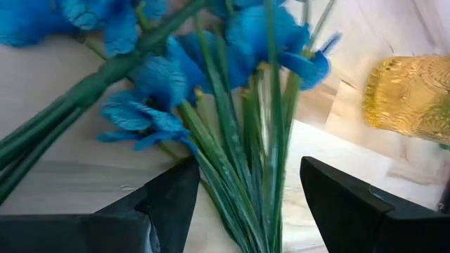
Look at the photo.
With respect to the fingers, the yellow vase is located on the right.
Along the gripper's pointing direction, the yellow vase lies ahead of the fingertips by 5.7 centimetres.
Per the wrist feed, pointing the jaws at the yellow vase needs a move up.
